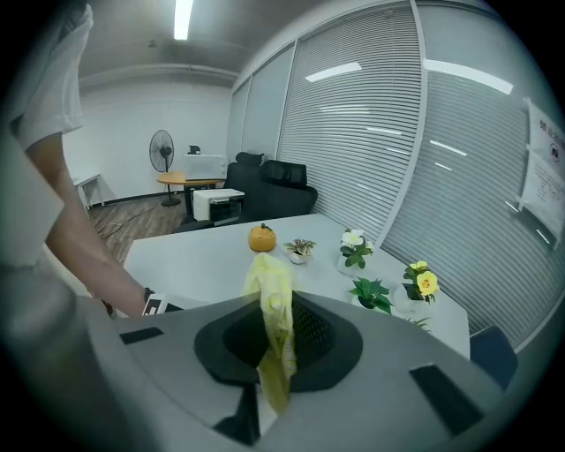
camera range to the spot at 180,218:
172.9 cm
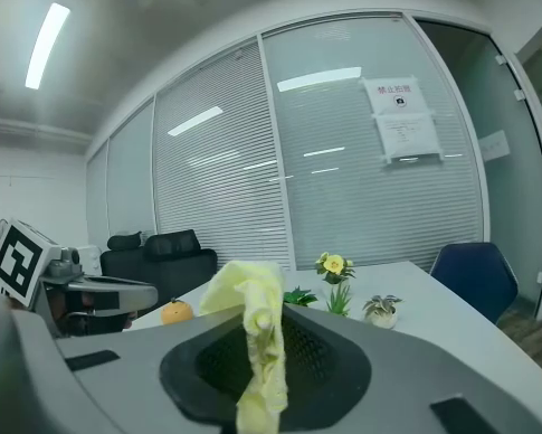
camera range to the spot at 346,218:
80.6 cm
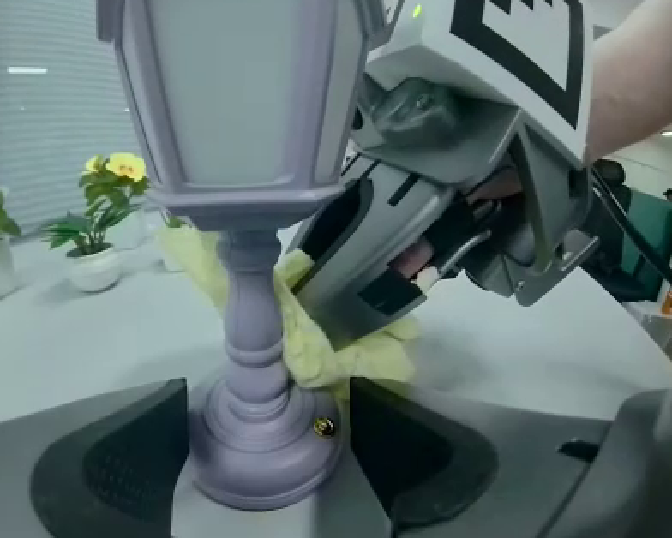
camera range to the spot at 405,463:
6.9 cm
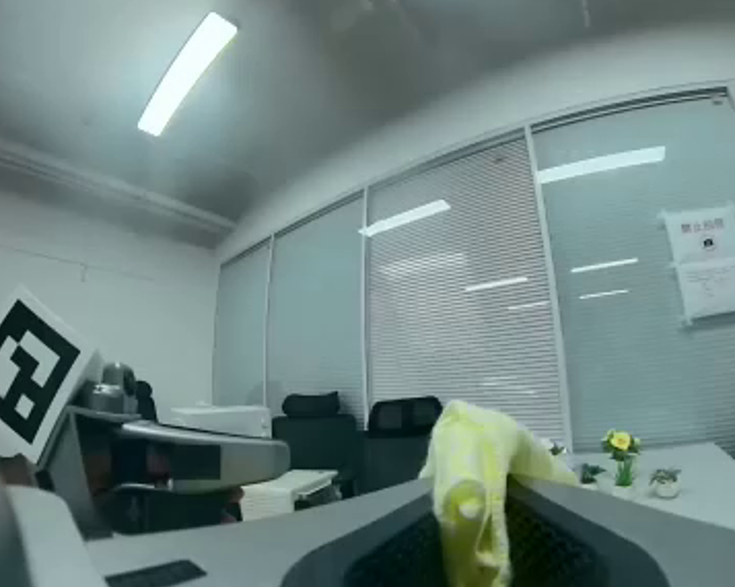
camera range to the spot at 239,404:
272.5 cm
